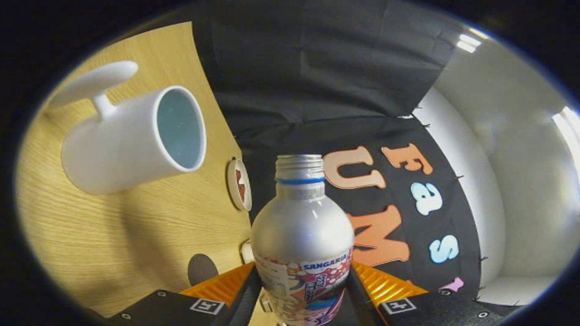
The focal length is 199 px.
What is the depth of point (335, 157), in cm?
97.4
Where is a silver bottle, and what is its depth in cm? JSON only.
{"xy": [302, 233], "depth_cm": 9.9}
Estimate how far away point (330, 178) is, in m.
0.948
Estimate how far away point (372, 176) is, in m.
0.939
